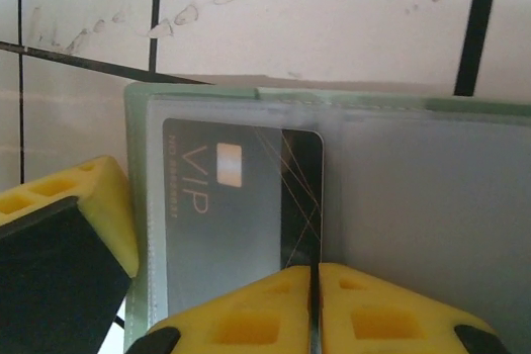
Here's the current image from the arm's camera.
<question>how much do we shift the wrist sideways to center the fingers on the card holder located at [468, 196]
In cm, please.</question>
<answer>right 3.0</answer>
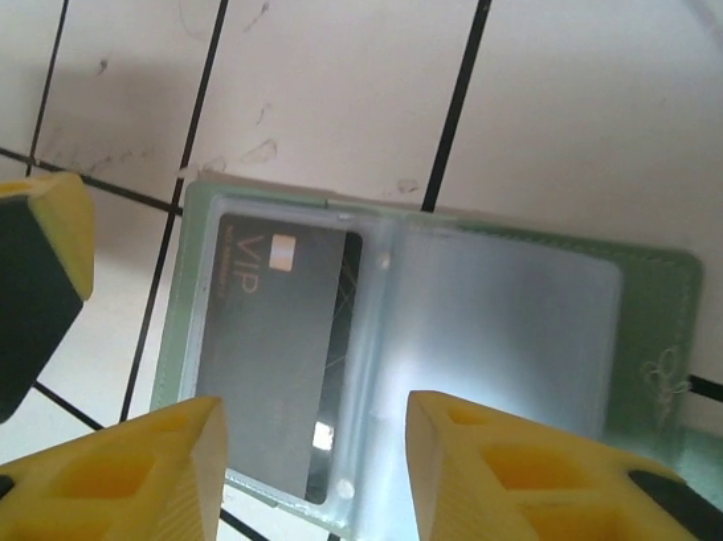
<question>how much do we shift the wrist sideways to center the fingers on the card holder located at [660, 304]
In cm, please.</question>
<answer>right 8.6</answer>
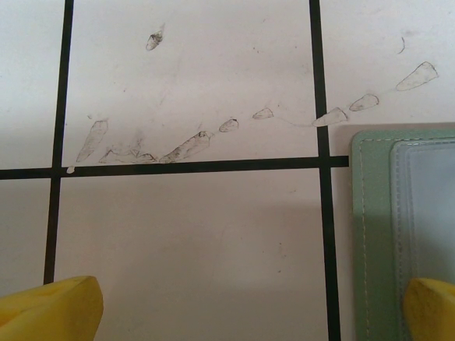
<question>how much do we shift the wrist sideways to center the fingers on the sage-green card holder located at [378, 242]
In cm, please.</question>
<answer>right 4.1</answer>
